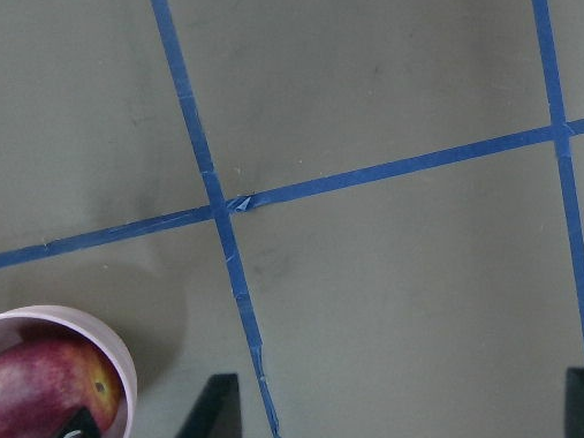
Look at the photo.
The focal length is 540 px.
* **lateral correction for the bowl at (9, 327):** Left.
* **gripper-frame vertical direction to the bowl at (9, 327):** Down.
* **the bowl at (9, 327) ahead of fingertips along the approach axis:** 161 mm.
